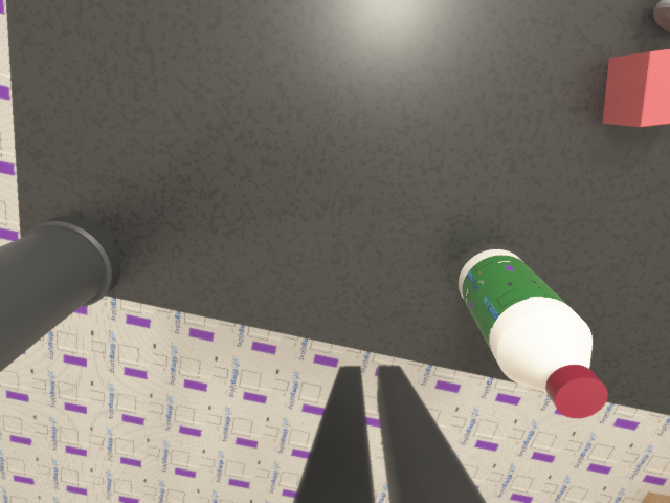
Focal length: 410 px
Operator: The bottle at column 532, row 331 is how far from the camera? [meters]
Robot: 0.27 meters
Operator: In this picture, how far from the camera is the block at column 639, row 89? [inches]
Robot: 12 inches
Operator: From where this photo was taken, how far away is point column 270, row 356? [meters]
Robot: 1.53 meters
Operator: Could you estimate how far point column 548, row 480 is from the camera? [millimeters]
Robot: 1686 millimeters
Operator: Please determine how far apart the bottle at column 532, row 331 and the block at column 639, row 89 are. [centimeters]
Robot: 19 centimeters
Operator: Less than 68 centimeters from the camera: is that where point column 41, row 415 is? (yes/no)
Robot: no
